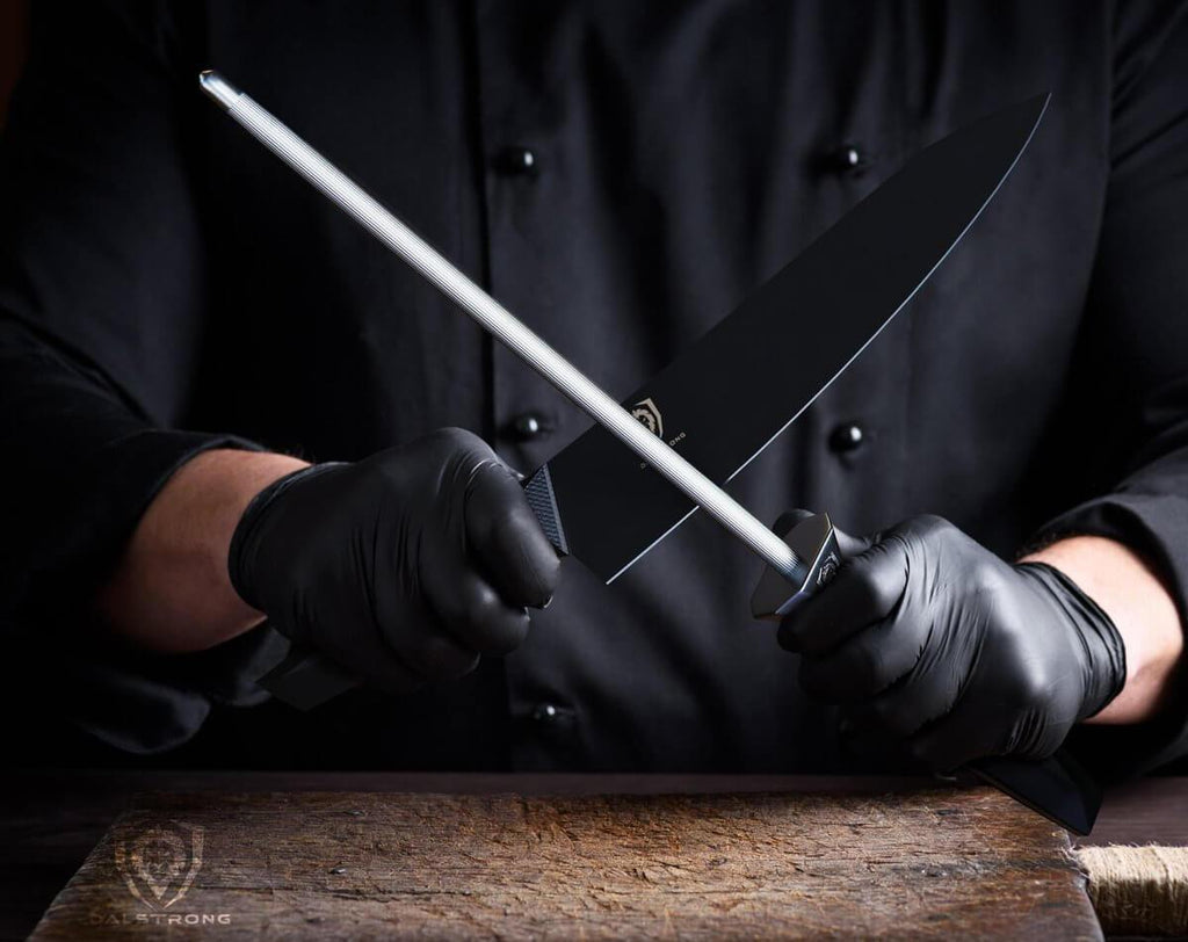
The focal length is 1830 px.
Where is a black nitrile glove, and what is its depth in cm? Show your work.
Position in the image: (955, 645)
Opposite edges: (794, 611), (1122, 683)
Apparent size = √((1122 − 794)² + (683 − 611)²) = 336 px
Physical size ≈ 11.7 cm
Depth = focal length × physical size ÷ apparent size = 1830 × 11.7 ÷ 336 = 63.7 cm
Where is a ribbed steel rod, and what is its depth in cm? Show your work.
Position in the image: (498, 324)
Opposite edges: (203, 77), (797, 565)
Apparent size = √((797 − 203)² + (565 − 77)²) = 769 px
Physical size ≈ 24.5 cm
Depth = focal length × physical size ÷ apparent size = 1830 × 24.5 ÷ 769 = 58.3 cm
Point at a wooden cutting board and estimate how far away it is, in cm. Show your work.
Position in the image: (573, 863)
Opposite edges: (57, 897), (1072, 863)
Apparent size = √((1072 − 57)² + (897 − 863)²) = 1016 px
Physical size ≈ 33.4 cm
Depth = focal length × physical size ÷ apparent size = 1830 × 33.4 ÷ 1016 = 60.2 cm
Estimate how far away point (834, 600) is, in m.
0.614
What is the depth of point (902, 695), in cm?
63.5
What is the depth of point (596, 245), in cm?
82.5
